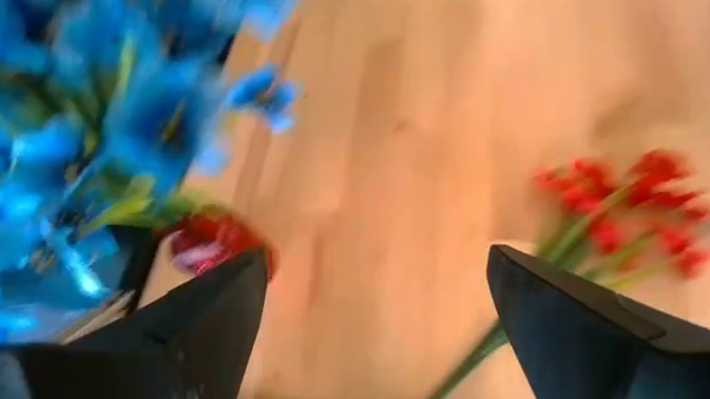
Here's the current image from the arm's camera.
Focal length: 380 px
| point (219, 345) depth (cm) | 7 |
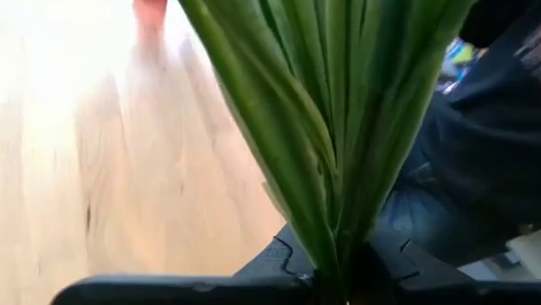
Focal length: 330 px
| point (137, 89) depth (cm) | 45 |
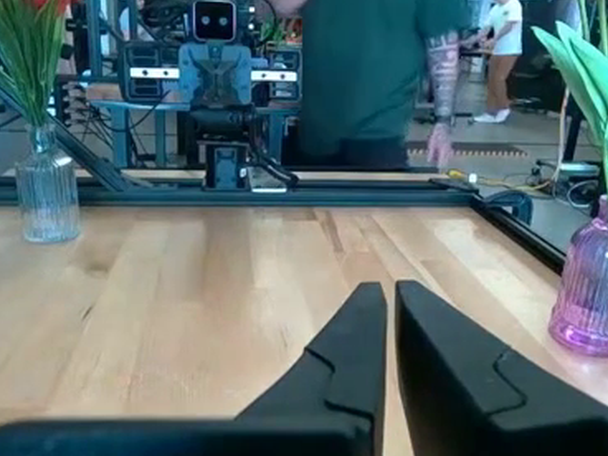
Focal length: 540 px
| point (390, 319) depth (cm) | 45 |
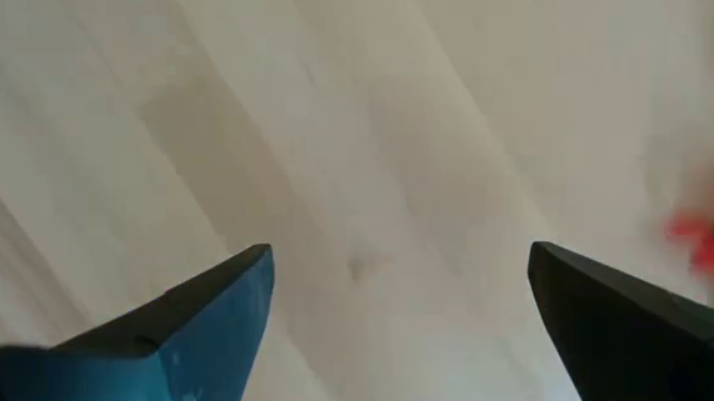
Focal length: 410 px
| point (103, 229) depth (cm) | 22 |
